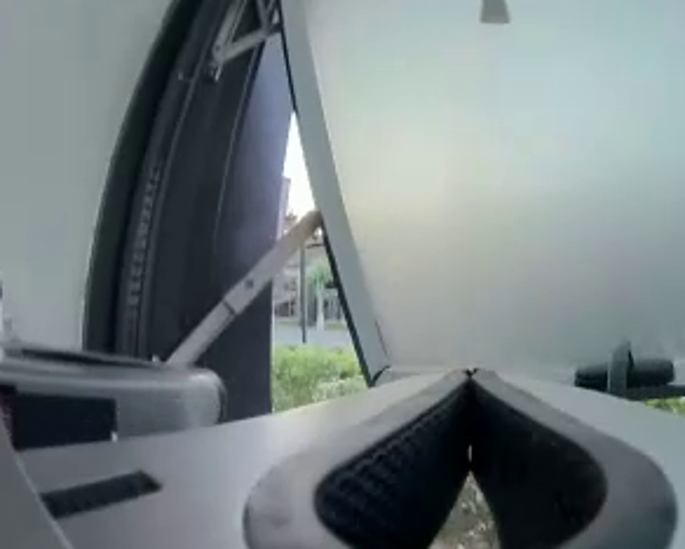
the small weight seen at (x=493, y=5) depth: 32 centimetres
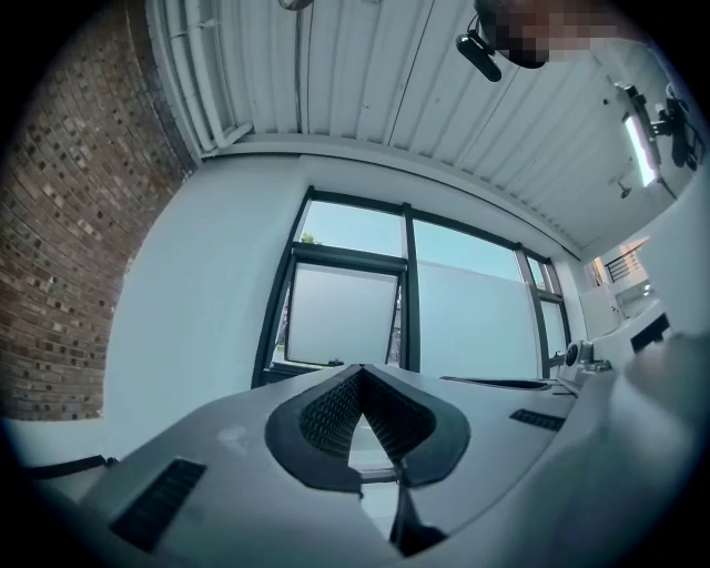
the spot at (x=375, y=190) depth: 142 centimetres
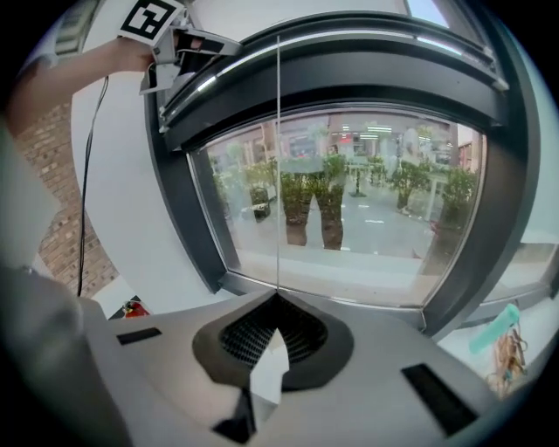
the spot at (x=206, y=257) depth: 51 centimetres
